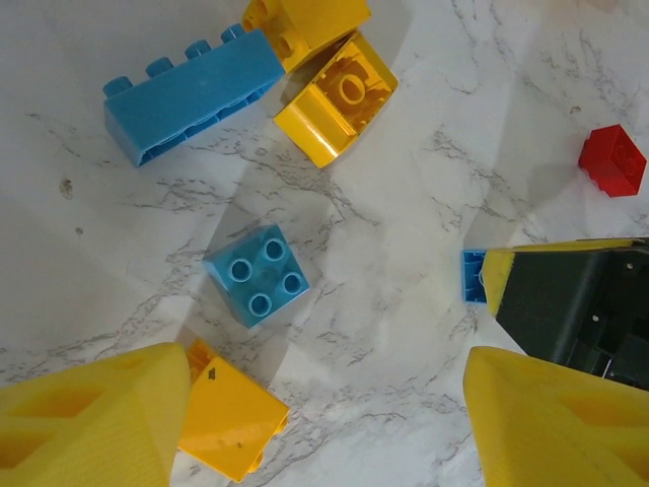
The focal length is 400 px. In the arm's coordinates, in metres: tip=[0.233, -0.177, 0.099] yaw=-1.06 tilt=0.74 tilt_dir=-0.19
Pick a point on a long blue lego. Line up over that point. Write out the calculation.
Long blue lego: at (152, 116)
Going straight down, the gripper lands at: (234, 317)
Gap right in the image ≈ -0.033 m
Gap up in the image ≈ 0.071 m
Image right, in the arm's axes = (cos(yaw), sin(yaw)) = (cos(-1.06), sin(-1.06)) = (0.489, -0.872)
Image up, in the arm's axes = (-sin(yaw), cos(yaw)) = (0.872, 0.489)
Move = gap right × image right + gap up × image up = -0.033 × (0.489, -0.872) + 0.071 × (0.872, 0.489) = (0.046, 0.063) m
Target = tip + move = (0.233, -0.177) + (0.046, 0.063) = (0.279, -0.114) m
Length of the move = √(0.046² + 0.063²) = 0.078 m
Lined up already (within 0.02 m)? 0.078 ≥ 0.02, so no
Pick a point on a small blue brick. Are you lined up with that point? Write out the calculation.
Small blue brick: at (256, 273)
Going straight down, the gripper lands at: (234, 317)
Gap right in the image ≈ 0.008 m
Gap up in the image ≈ 0.018 m
Image right, in the arm's axes = (cos(yaw), sin(yaw)) = (cos(-1.06), sin(-1.06)) = (0.489, -0.872)
Image up, in the arm's axes = (-sin(yaw), cos(yaw)) = (0.872, 0.489)
Move = gap right × image right + gap up × image up = 0.008 × (0.489, -0.872) + 0.018 × (0.872, 0.489) = (0.020, 0.002) m
Target = tip + move = (0.233, -0.177) + (0.020, 0.002) = (0.253, -0.175) m
Length of the move = √(0.020² + 0.002²) = 0.02010 m
Lined up (within 0.02 m)? 0.02010 ≥ 0.02, so no
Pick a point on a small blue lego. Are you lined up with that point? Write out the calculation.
Small blue lego: at (472, 258)
Going straight down, the gripper lands at: (234, 317)
Gap right in the image ≈ 0.148 m
Gap up in the image ≈ 0.024 m
Image right, in the arm's axes = (cos(yaw), sin(yaw)) = (cos(-1.06), sin(-1.06)) = (0.489, -0.872)
Image up, in the arm's axes = (-sin(yaw), cos(yaw)) = (0.872, 0.489)
Move = gap right × image right + gap up × image up = 0.148 × (0.489, -0.872) + 0.024 × (0.872, 0.489) = (0.093, -0.117) m
Target = tip + move = (0.233, -0.177) + (0.093, -0.117) = (0.326, -0.294) m
Length of the move = √(0.093² + (-0.117)²) = 0.149 m
Lined up (within 0.02 m)? 0.149 ≥ 0.02, so no
